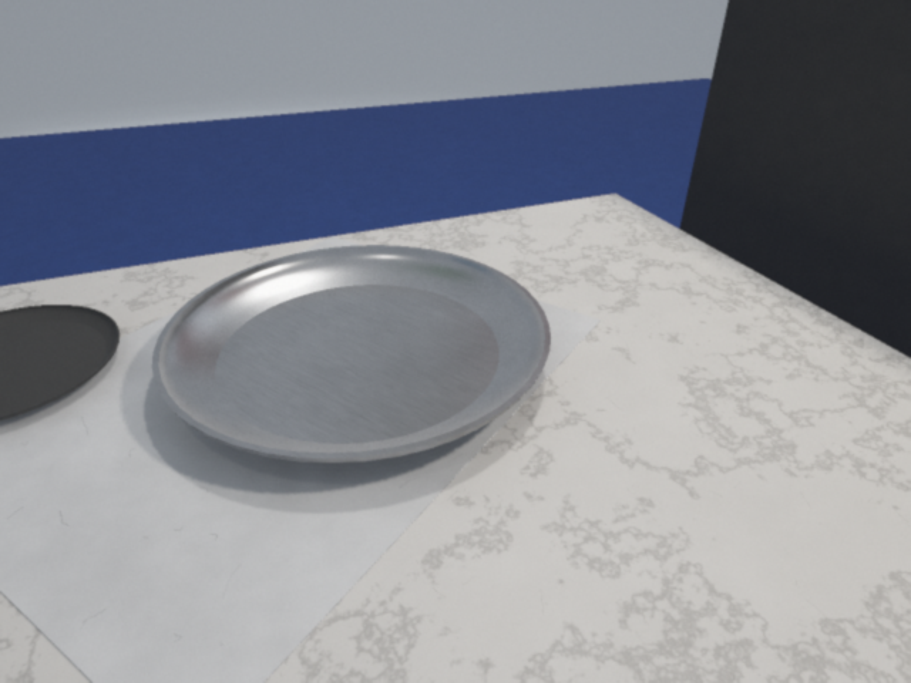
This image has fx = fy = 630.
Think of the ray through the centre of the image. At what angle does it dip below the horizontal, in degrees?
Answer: 33°
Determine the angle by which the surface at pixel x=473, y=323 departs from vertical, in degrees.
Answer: 90°
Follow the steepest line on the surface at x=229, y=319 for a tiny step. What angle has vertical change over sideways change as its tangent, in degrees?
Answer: 24°
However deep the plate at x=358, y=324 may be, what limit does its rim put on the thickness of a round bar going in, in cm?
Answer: 26.9 centimetres
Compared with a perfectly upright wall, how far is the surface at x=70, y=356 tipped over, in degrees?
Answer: 90°
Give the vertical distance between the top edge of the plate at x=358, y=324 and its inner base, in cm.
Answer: 2.2 centimetres
